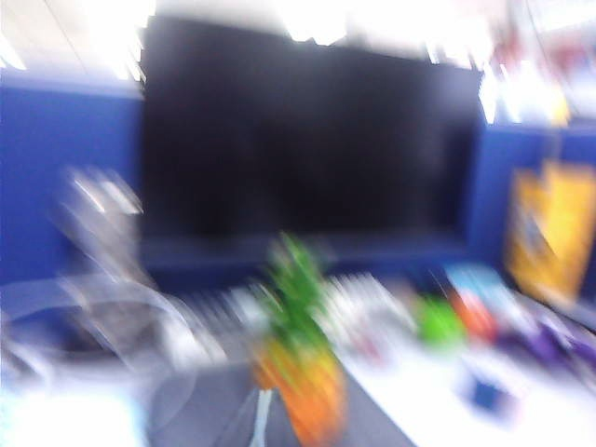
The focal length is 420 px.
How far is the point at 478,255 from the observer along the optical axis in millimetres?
1039

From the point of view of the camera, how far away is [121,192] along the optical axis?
605mm

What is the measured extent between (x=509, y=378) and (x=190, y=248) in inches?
20.67

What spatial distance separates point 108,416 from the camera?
17.45 inches

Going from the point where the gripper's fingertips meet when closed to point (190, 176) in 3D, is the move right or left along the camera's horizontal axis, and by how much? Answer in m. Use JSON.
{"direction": "left", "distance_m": 0.154}

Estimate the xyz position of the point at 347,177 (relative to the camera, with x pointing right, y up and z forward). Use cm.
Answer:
(7.0, 7.9, 70.3)

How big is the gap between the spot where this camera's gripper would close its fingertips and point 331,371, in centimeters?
38.7

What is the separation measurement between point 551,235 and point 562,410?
422mm

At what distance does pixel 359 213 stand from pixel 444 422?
340 millimetres

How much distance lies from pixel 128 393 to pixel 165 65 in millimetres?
425

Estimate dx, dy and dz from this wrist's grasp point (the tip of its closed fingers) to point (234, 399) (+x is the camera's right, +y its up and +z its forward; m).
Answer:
(-0.080, -0.180, 0.431)

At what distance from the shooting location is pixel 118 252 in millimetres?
611

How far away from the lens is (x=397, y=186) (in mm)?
749

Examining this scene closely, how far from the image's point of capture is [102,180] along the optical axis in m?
0.667

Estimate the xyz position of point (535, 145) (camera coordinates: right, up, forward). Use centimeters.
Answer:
(55.2, 19.0, 102.4)

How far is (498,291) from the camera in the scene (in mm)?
857

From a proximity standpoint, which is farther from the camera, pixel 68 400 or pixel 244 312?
pixel 244 312

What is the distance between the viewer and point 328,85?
645mm

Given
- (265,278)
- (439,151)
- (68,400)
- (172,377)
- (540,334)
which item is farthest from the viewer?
(265,278)

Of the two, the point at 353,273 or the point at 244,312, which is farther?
the point at 353,273

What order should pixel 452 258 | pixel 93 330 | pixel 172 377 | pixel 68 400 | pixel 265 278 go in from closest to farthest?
pixel 68 400 < pixel 172 377 < pixel 93 330 < pixel 265 278 < pixel 452 258

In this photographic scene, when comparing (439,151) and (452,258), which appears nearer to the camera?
(439,151)

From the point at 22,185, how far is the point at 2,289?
163 millimetres

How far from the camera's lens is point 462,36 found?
205.8cm

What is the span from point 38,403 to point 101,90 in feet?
1.436

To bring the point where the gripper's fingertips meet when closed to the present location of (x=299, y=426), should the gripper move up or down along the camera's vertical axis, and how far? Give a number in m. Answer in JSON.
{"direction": "down", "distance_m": 0.175}

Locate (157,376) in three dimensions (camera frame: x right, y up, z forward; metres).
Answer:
(-0.196, -0.201, 0.563)
